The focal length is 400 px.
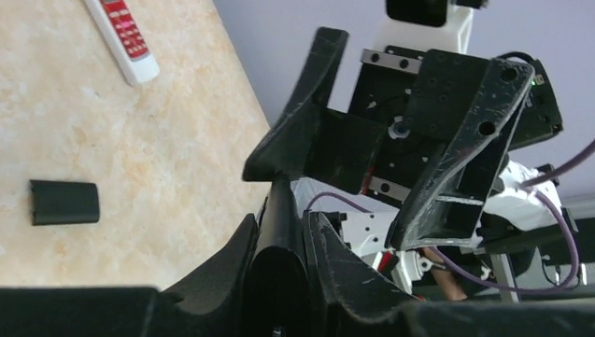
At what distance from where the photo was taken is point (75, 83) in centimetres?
40.4

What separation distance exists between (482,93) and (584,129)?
0.72 m

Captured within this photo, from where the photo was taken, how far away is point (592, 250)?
955 millimetres

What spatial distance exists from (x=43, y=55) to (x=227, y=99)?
0.34 meters

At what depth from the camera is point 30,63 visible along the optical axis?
1.184 ft

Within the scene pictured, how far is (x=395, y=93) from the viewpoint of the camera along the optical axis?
10.64 inches

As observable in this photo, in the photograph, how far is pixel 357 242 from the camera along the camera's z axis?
588 mm

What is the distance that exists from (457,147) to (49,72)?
37.1 centimetres

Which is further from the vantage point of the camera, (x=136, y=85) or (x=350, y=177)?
(x=136, y=85)

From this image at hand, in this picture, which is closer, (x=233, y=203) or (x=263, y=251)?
(x=263, y=251)

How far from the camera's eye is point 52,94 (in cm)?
37.6

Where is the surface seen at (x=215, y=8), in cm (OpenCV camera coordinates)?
(-15.0, -29.1, 73.0)

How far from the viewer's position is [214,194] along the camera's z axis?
594 mm

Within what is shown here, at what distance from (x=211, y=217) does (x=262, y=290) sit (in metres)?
0.50

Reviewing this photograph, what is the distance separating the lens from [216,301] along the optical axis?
0.229 feet

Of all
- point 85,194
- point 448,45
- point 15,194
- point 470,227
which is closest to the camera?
point 470,227

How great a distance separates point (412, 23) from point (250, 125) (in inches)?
20.56

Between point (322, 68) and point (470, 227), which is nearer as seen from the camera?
point (470, 227)

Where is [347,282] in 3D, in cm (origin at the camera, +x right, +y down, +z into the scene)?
(1.0, 2.4, 8.5)

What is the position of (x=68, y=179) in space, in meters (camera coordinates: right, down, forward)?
(-0.215, 0.011, 0.371)

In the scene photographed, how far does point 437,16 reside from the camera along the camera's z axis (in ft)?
0.82

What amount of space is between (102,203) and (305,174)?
0.24 metres

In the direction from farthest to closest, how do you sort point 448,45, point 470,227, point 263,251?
point 448,45 > point 470,227 > point 263,251
